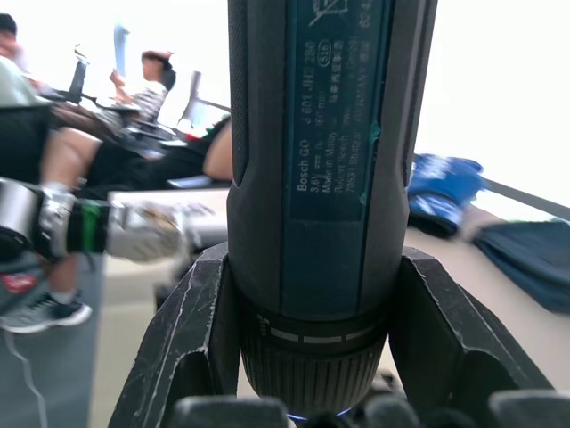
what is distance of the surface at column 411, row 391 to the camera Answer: about 7 centimetres
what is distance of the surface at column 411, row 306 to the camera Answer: about 7 centimetres
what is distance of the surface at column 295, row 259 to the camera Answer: about 6 centimetres
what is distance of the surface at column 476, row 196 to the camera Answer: about 73 centimetres
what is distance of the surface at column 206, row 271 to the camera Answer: about 7 centimetres
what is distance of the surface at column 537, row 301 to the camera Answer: about 46 centimetres
